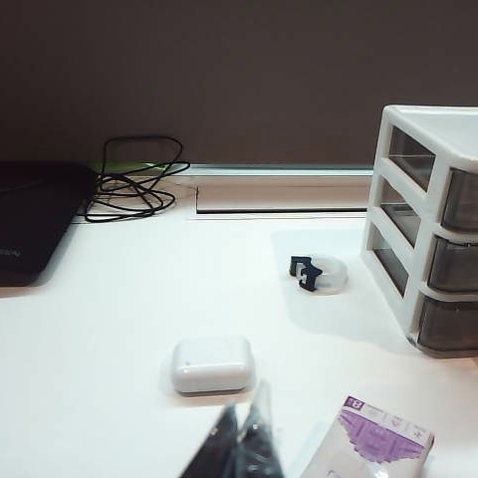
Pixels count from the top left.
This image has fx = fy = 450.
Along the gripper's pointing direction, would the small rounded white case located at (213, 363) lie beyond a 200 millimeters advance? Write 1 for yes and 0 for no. 0
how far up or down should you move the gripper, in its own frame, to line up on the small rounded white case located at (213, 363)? 139 millimeters down
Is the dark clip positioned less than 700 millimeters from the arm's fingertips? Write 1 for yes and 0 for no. 1
